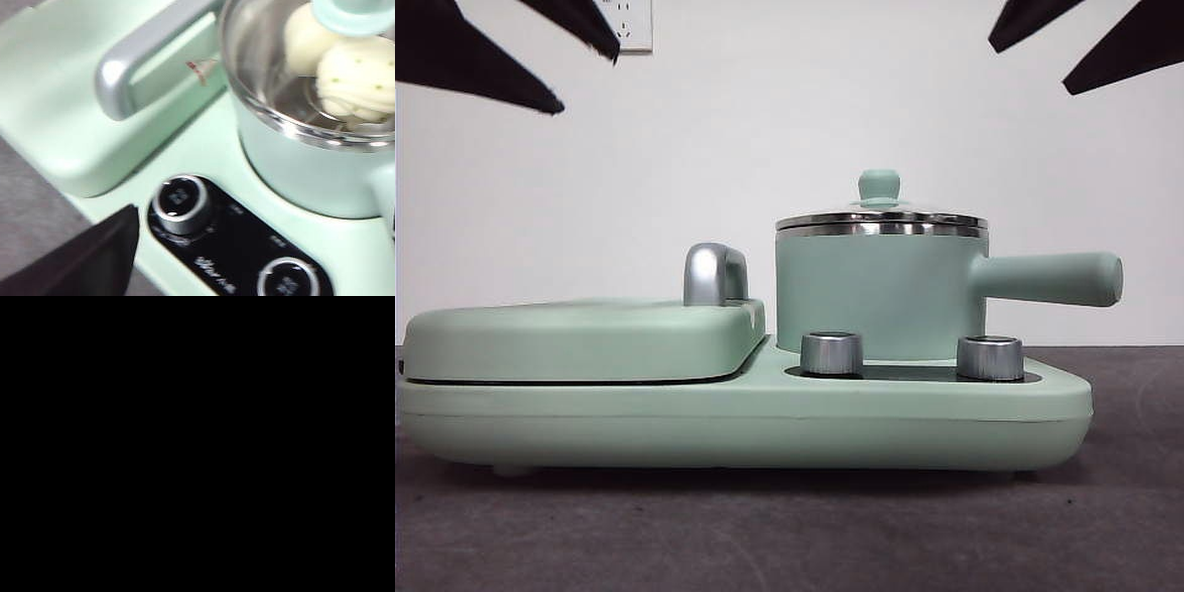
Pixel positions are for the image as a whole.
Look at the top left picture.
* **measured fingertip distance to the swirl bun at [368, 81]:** 6 in
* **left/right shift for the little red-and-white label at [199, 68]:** 2 in to the left
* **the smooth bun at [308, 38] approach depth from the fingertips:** 7 in
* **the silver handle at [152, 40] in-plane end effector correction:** 3 in to the left; 0 in up
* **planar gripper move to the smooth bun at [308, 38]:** 1 in to the right; 0 in up
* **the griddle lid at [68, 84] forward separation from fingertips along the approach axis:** 8 in
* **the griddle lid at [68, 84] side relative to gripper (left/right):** Left
